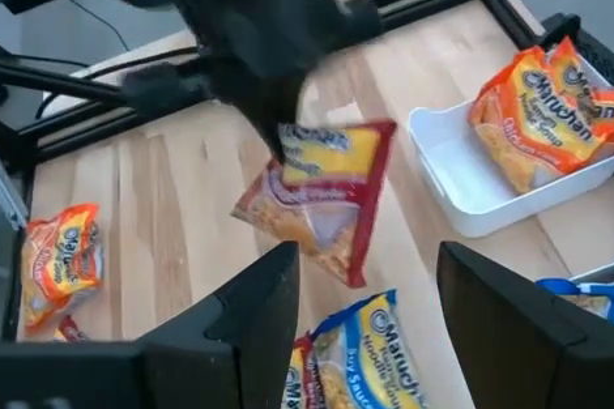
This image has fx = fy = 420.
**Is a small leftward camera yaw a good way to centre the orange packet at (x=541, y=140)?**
no

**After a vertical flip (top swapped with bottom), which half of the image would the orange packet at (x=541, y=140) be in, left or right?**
right

